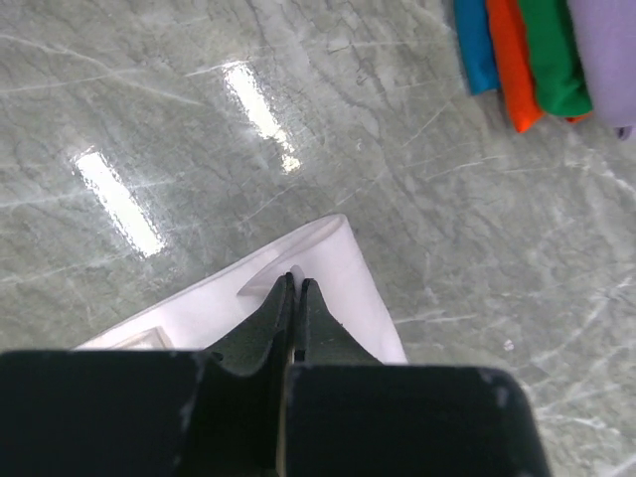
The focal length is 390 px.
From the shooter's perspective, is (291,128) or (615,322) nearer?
(291,128)

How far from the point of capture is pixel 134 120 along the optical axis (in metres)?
0.188

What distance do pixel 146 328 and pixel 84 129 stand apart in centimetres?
10.5

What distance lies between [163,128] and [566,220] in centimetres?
23.8

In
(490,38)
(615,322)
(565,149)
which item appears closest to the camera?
(490,38)

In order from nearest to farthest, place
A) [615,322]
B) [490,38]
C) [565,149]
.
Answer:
[490,38]
[565,149]
[615,322]

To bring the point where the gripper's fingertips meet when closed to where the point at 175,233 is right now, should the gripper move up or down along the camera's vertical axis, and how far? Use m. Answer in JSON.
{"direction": "up", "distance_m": 0.022}

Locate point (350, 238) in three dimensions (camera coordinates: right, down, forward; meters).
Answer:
(0.018, -0.001, 0.214)

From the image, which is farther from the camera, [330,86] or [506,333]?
[506,333]

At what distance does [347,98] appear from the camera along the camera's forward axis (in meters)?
0.202

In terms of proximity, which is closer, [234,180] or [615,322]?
[234,180]

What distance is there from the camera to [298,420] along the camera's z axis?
3.1 cm

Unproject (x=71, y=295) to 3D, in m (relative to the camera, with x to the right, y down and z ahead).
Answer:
(-0.127, 0.028, 0.200)

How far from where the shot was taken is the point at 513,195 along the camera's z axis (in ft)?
0.746

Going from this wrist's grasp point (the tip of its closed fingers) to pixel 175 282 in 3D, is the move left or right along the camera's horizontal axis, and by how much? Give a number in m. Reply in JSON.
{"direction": "left", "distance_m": 0.069}

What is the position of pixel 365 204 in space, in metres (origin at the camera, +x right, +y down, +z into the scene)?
(0.027, -0.020, 0.215)

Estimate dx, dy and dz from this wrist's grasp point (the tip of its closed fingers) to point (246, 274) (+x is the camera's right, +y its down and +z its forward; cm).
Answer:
(-3.2, 0.1, 6.2)

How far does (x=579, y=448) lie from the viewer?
0.275 meters

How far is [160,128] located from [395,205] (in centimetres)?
12.9

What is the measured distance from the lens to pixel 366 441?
0.097 feet

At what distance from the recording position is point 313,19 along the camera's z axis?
19.2 centimetres

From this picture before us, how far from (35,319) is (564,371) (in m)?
0.323

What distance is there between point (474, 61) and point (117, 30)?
0.175 metres

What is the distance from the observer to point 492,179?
8.80 inches

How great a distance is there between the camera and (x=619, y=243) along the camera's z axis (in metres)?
0.246

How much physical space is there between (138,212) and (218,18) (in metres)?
0.102

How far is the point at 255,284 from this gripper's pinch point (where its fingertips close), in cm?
6.7
